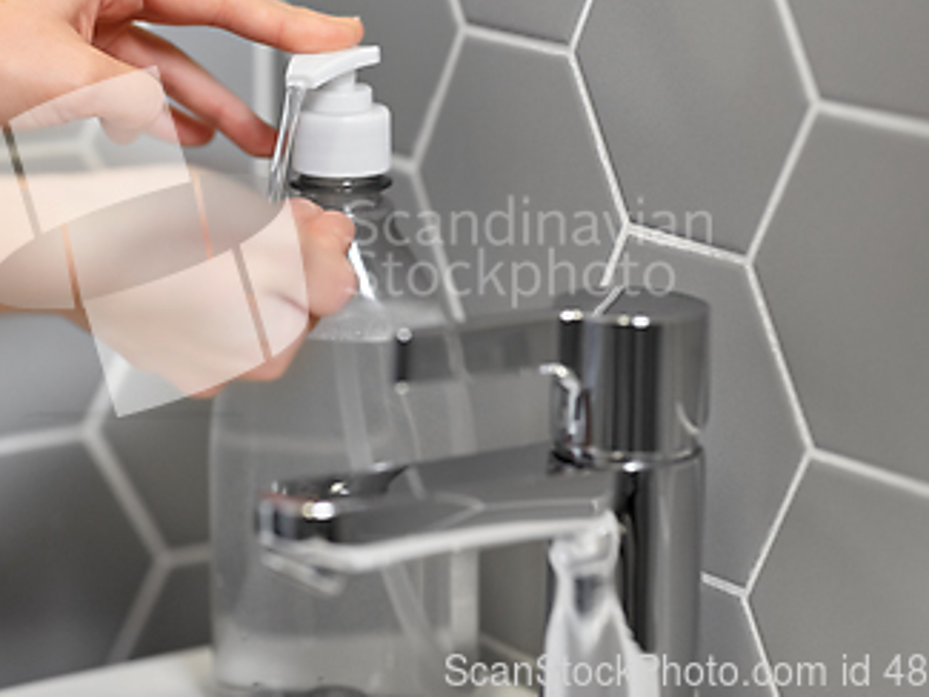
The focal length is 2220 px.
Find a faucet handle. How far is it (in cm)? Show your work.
Position in the image: (590, 369)
Edges: (395, 338), (707, 387)
Apparent size = √((707 - 395)² + (387 - 338)²) = 316 px
True size ≈ 9.9 cm
Distance = focal length × true size / apparent size = 2220 × 9.9 / 316 = 69.6 cm
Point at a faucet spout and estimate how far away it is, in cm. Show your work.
Position in the image: (433, 509)
Edges: (261, 529), (624, 484)
Apparent size = √((624 - 261)² + (529 - 484)²) = 366 px
True size ≈ 10.9 cm
Distance = focal length × true size / apparent size = 2220 × 10.9 / 366 = 66.1 cm
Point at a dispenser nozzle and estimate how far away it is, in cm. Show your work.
Position in the image: (330, 67)
Edges: (284, 78), (381, 52)
Apparent size = √((381 - 284)² + (78 - 52)²) = 100 px
True size ≈ 3.4 cm
Distance = focal length × true size / apparent size = 2220 × 3.4 / 100 = 75.5 cm
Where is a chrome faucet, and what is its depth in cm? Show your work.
Position in the image: (550, 487)
Edges: (264, 532), (698, 464)
Apparent size = √((698 - 264)² + (532 - 464)²) = 439 px
True size ≈ 13.8 cm
Distance = focal length × true size / apparent size = 2220 × 13.8 / 439 = 69.8 cm
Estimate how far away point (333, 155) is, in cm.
76.4
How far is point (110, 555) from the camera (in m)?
0.988
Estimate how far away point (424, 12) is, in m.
0.887
